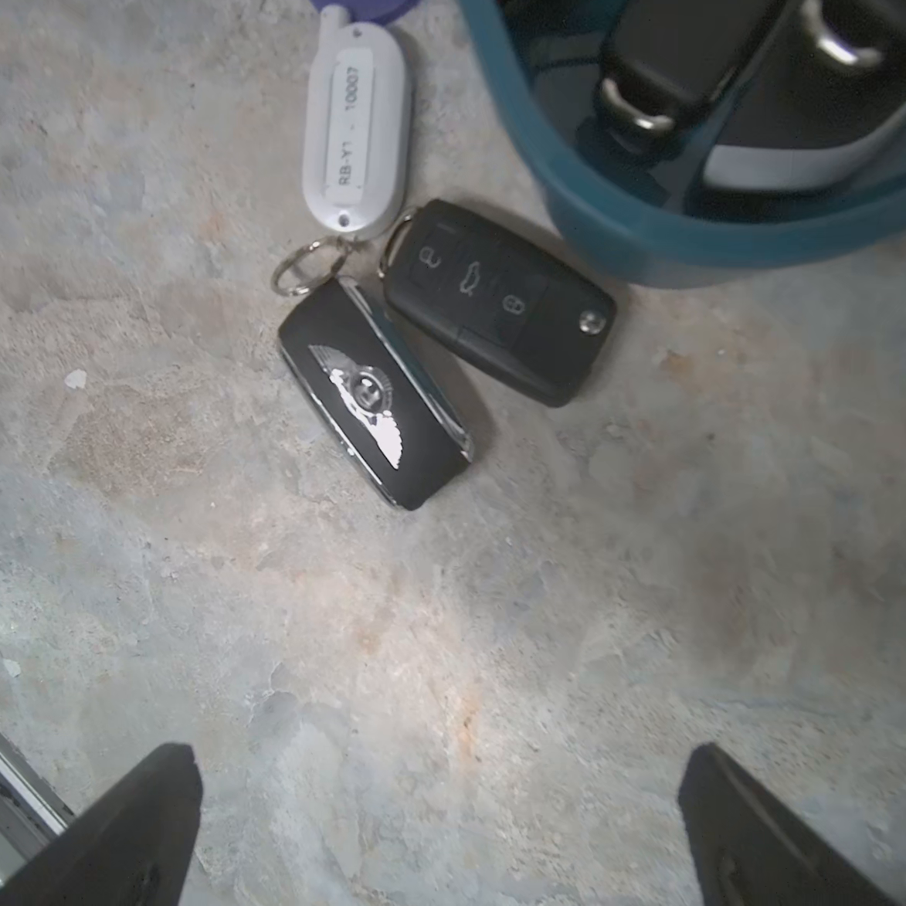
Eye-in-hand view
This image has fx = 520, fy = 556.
Is the black flip key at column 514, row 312 positioned on the right or on the left of the white tag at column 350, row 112, as seen in the image?
right
Image-space vertical direction needed to move the black flip key onto the white tag: up or down?
up
